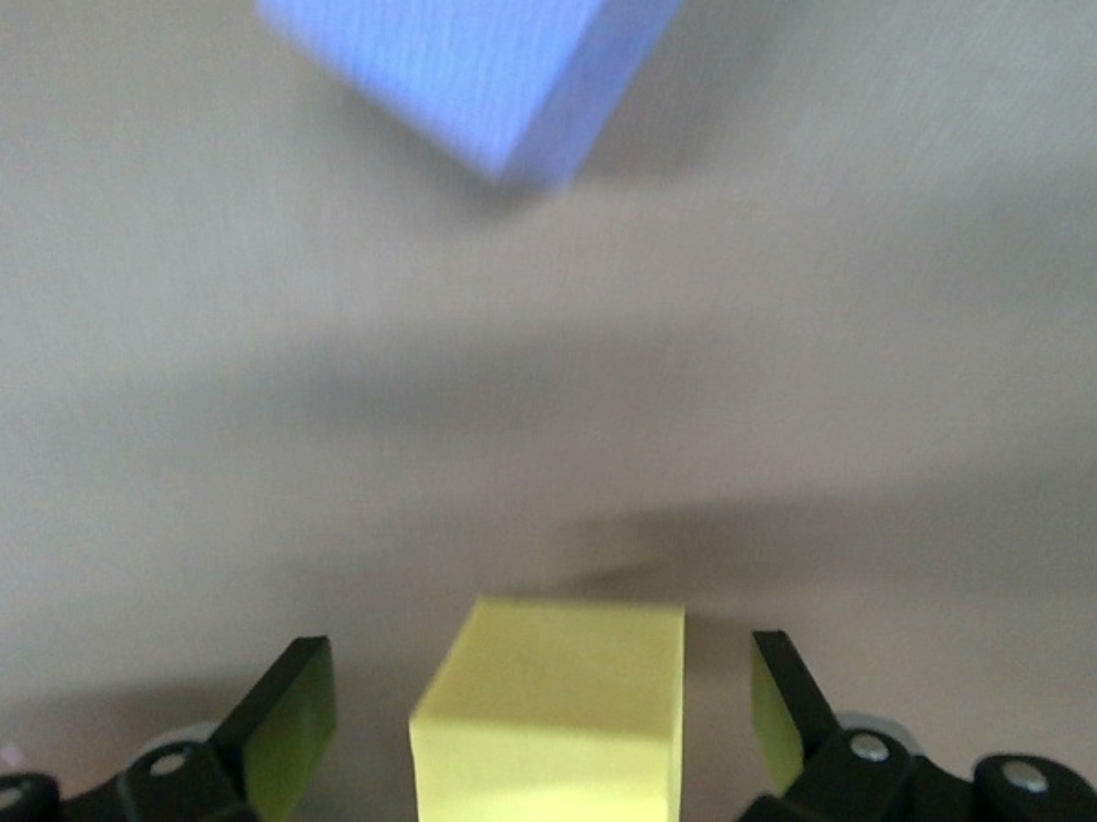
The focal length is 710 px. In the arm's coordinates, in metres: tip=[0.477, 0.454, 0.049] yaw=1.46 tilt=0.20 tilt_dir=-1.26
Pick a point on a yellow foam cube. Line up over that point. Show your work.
Yellow foam cube: pixel (547, 716)
Going straight down, the gripper lands at: (585, 549)
Gap right in the picture ≈ 0.005 m, ignoring height (the point only appears left of the landing spot because of the viewpoint)
Gap up in the picture ≈ -0.006 m
Picture right, in the arm's axes = (cos(yaw), sin(yaw)) = (cos(1.46), sin(1.46)) = (0.111, 0.994)
Picture up, in the arm's axes = (-sin(yaw), cos(yaw)) = (-0.994, 0.111)
Move = gap right · picture right + gap up · picture up = 0.005 · (0.111, 0.994) + (-0.006) · (-0.994, 0.111) = (0.007, 0.004) m
New position = tip + move = (0.477, 0.454) + (0.007, 0.004) = (0.484, 0.458) m
Distance to move = √(0.007² + 0.004²) = 0.008 m
Lined up already (within 0.02 m)? 0.008 < 0.02, so yes
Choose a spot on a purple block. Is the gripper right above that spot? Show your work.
Purple block: pixel (507, 46)
Going straight down, the gripper lands at: (585, 549)
Gap right in the picture ≈ -0.002 m
Gap up in the picture ≈ 0.126 m
Picture right, in the arm's axes = (cos(yaw), sin(yaw)) = (cos(1.46), sin(1.46)) = (0.111, 0.994)
Picture up, in the arm's axes = (-sin(yaw), cos(yaw)) = (-0.994, 0.111)
Move = gap right · picture right + gap up · picture up = -0.002 · (0.111, 0.994) + 0.126 · (-0.994, 0.111) = (-0.125, 0.012) m
New position = tip + move = (0.477, 0.454) + (-0.125, 0.012) = (0.352, 0.466) m
Distance to move = √((-0.125)² + 0.012²) = 0.126 m
Lined up (within 0.02 m)? 0.126 ≥ 0.02, so no
